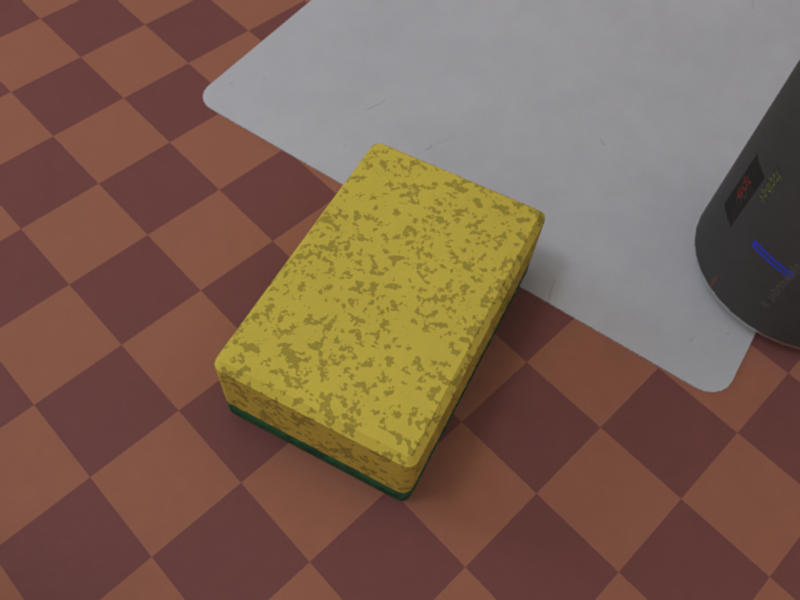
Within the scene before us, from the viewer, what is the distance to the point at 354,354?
196 millimetres

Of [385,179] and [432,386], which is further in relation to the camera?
[385,179]

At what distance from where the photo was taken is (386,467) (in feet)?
0.62

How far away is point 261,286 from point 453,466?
82 millimetres

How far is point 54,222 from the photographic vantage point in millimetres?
249

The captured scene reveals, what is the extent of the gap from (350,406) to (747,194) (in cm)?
12.7

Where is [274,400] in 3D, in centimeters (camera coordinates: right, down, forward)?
(-3.1, 2.5, 19.0)

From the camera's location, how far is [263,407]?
0.652ft

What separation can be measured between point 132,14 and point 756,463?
0.28 m

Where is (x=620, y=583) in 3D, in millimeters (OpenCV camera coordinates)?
(57, 74, 199)

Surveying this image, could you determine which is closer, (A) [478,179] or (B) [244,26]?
(A) [478,179]

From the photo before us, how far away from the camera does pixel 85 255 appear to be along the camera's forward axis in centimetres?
24.3

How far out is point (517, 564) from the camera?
20.0 centimetres

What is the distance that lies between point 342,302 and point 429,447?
44 millimetres

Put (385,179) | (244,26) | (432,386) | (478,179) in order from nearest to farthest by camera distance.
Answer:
1. (432,386)
2. (385,179)
3. (478,179)
4. (244,26)

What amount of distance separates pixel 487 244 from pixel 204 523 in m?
0.11

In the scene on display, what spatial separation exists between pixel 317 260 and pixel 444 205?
41mm

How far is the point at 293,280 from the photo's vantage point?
20.6 cm

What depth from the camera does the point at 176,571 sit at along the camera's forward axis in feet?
0.64

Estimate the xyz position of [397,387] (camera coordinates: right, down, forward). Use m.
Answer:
(-0.001, 0.022, 0.191)

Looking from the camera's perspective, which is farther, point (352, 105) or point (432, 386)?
point (352, 105)

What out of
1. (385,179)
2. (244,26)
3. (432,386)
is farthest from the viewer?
(244,26)

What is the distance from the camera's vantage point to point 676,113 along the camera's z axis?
290mm
